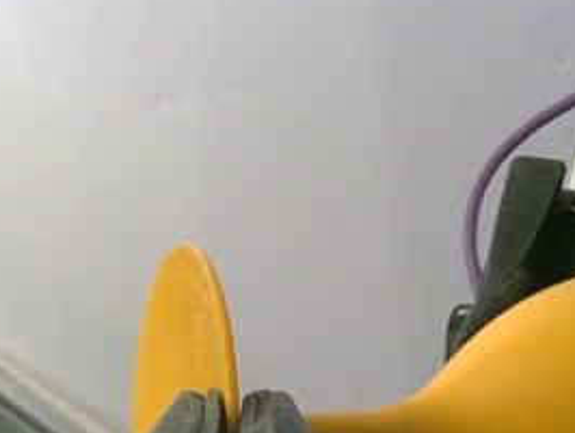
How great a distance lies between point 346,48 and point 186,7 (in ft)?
0.534

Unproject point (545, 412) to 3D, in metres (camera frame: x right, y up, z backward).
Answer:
(0.055, -0.042, -0.178)

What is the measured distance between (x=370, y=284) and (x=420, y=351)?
0.271 ft

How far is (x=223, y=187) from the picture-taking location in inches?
33.98

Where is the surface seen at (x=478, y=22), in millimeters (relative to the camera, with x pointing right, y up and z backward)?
(165, 165, -756)

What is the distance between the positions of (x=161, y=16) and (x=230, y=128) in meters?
0.127

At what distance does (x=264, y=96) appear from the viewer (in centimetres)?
83.1

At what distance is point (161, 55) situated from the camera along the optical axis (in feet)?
2.806

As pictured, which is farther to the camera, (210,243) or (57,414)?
(57,414)

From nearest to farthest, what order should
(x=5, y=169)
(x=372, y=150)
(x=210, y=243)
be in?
(x=372, y=150), (x=210, y=243), (x=5, y=169)

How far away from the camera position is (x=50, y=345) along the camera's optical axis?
0.976 metres

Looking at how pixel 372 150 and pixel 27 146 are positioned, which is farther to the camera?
pixel 27 146

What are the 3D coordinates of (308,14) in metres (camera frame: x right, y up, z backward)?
(0.019, 0.183, -0.802)

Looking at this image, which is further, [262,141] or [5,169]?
[5,169]

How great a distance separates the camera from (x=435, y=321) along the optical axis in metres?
0.822

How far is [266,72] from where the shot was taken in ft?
2.706

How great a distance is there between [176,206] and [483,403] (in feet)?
2.366

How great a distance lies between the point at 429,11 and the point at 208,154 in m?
0.252

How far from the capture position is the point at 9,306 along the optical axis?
984mm

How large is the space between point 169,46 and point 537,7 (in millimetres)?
344

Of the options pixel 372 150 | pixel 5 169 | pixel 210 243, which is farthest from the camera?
pixel 5 169

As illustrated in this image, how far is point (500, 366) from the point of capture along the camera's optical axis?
0.187 metres

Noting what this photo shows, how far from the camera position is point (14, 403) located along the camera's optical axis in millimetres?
1007
